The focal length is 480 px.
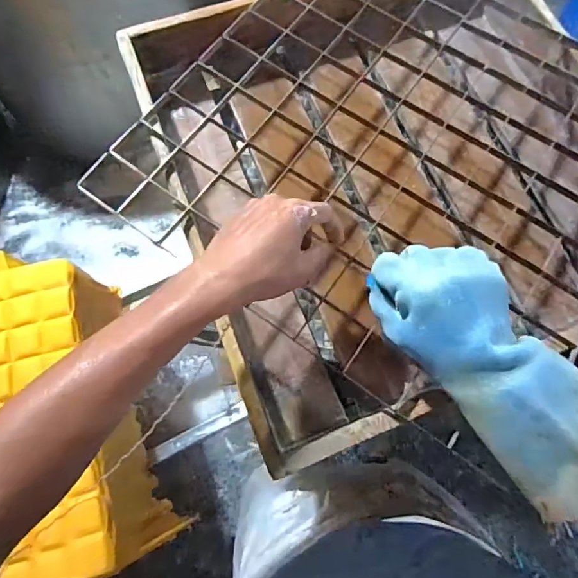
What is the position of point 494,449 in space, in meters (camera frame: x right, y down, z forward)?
(0.160, 0.123, 0.384)

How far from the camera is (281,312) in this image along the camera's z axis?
0.576 metres

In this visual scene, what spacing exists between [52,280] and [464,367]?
75.6cm

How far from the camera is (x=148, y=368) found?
1.190ft

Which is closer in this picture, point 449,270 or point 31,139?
point 449,270

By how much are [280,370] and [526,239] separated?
352 millimetres

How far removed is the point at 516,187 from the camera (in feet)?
2.046

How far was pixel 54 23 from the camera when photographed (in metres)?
1.239

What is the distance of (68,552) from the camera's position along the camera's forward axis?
769mm

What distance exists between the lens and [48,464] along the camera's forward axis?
1.075ft

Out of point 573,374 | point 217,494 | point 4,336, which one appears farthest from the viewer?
point 217,494

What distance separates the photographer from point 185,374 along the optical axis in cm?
153.2

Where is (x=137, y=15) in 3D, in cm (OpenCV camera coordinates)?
(-38.6, -70.4, 117.2)

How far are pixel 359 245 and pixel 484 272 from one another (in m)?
0.228

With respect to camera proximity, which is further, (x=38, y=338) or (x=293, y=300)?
(x=38, y=338)

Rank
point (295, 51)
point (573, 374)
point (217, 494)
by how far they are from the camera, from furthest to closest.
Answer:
point (217, 494), point (295, 51), point (573, 374)

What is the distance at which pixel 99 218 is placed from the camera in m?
1.634

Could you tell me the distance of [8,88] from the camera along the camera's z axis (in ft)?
4.631

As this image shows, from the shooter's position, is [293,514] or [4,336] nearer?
[293,514]

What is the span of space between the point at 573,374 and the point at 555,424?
0.045m

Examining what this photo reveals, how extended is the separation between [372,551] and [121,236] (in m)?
1.414

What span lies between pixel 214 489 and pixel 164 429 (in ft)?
0.736

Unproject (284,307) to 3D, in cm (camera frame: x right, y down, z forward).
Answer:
(-0.5, 1.9, 57.8)
